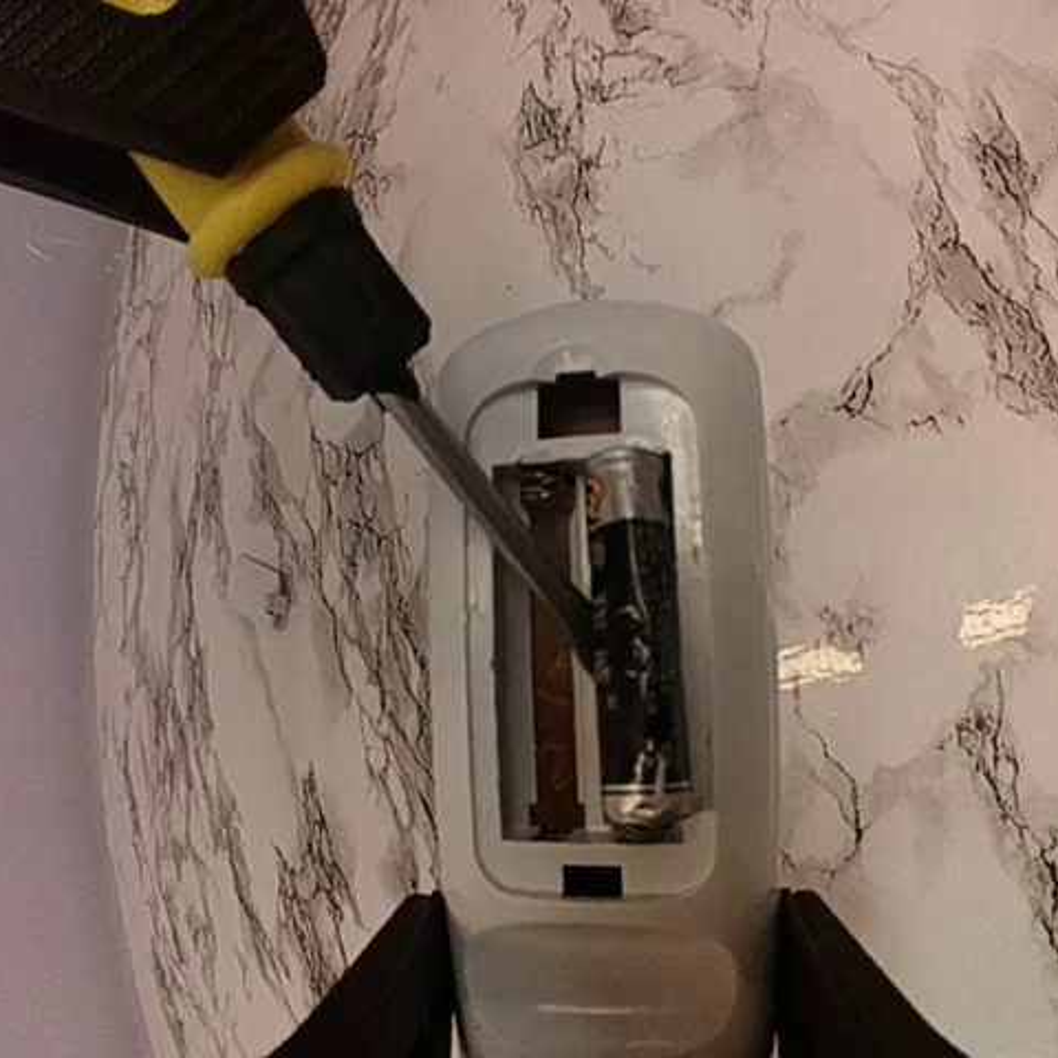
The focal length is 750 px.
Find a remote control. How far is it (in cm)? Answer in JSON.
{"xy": [735, 662], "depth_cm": 8.5}
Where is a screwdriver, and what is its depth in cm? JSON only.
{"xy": [305, 243], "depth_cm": 6.0}
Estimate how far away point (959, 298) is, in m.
0.17
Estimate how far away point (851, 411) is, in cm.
18.3
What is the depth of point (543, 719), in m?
0.09
